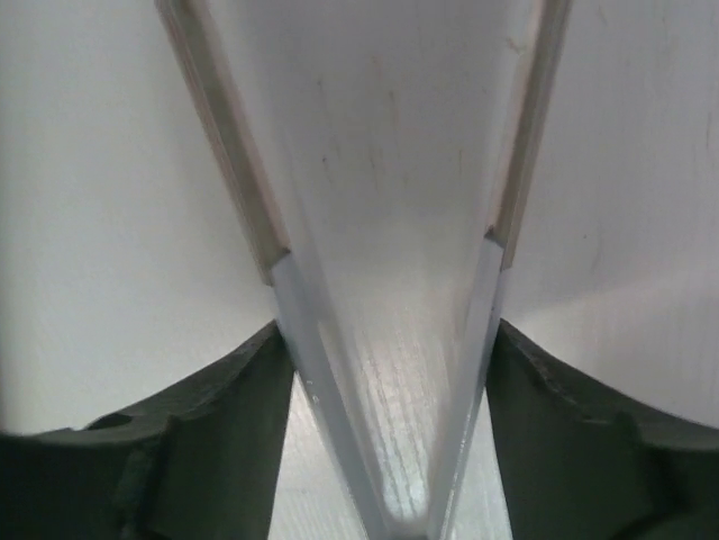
How far back from the lens is the surface at (x=164, y=299)? Round it.
6 inches.

How far does the camera sit from the surface at (x=428, y=331)? Round it.
6 inches.

Looking at this photo, would you say the surface at (x=48, y=410) is nearer to the camera than the surface at (x=526, y=460)? Return a boolean.
False

